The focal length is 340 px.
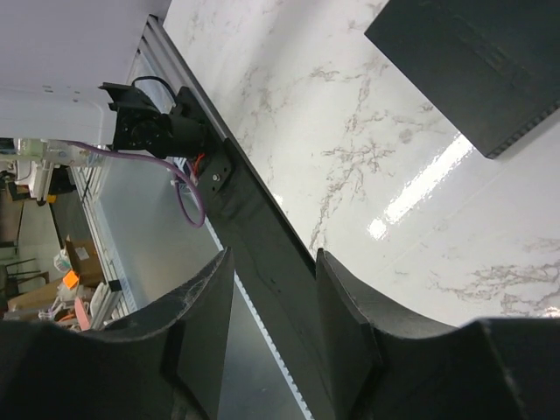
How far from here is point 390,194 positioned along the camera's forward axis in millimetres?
329

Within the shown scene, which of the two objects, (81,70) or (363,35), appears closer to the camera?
(363,35)

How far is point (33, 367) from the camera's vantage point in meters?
0.03

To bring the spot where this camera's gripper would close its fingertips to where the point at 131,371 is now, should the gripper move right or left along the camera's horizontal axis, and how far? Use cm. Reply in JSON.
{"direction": "left", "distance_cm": 2.0}

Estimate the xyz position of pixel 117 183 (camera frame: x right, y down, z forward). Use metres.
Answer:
(-0.375, -0.064, 0.794)

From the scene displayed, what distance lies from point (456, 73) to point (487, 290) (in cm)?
17.3

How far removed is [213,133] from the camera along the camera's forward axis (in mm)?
514

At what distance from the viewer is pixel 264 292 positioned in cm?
45.4

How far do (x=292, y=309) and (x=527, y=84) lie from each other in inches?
12.53

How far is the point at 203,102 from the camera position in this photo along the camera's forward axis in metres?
0.54

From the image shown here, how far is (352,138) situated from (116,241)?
66.6cm

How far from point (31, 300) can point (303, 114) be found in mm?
3867

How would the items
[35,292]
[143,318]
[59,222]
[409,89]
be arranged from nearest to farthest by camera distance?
[143,318] < [409,89] < [35,292] < [59,222]

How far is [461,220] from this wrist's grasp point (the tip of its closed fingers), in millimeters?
207

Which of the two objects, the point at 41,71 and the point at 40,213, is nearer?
the point at 41,71

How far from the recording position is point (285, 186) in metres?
0.43

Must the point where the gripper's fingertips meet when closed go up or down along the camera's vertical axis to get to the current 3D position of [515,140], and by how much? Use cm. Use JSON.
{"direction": "up", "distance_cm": 7.2}

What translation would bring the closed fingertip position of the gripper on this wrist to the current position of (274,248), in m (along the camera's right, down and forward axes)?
(-0.003, 0.028, 0.291)

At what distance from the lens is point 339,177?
36.9cm

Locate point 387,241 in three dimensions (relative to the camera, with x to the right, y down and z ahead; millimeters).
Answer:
(106, 29, 334)

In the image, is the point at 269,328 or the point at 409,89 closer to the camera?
the point at 409,89

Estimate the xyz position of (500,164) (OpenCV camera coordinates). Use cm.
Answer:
(17.2, -3.6, 26.4)

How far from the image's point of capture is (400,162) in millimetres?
321

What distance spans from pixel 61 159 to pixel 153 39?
1.222 ft

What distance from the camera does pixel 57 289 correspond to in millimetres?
3370

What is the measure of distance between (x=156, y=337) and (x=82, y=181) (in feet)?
3.56

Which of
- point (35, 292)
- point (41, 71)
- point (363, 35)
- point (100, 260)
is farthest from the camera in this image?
point (35, 292)
